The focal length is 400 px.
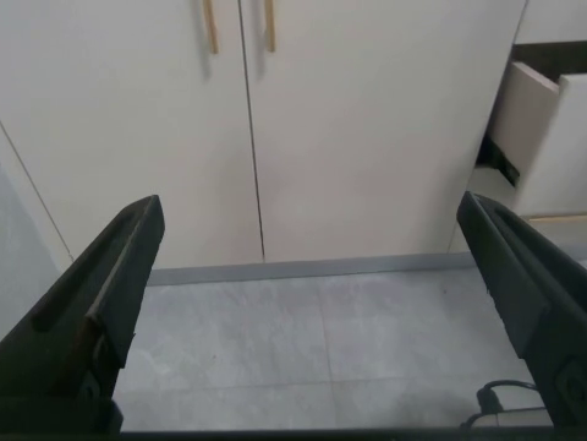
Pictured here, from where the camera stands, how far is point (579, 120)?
627 millimetres

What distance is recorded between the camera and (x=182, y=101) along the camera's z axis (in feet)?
2.124

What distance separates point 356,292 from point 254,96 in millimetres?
561

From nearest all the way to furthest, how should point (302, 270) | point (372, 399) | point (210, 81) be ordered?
1. point (210, 81)
2. point (372, 399)
3. point (302, 270)

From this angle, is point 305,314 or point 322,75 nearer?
point 322,75

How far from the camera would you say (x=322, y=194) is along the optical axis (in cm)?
80.4

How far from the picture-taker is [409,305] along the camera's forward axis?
966 millimetres

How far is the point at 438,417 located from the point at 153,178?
0.715 m

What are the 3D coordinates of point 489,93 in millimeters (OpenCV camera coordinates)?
(332, -214, 684)

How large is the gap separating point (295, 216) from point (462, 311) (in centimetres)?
46.9

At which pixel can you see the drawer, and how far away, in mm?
[579, 124], 632 mm

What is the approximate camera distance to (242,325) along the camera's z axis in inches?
36.93

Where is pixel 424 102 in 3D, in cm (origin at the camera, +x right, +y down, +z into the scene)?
(22.3, -20.0, 68.6)

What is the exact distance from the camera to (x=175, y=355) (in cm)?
87.8

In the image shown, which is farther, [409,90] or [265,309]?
[265,309]

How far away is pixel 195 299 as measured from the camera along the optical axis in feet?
3.262

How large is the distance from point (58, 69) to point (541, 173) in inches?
31.64

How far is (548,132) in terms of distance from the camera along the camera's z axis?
635 mm
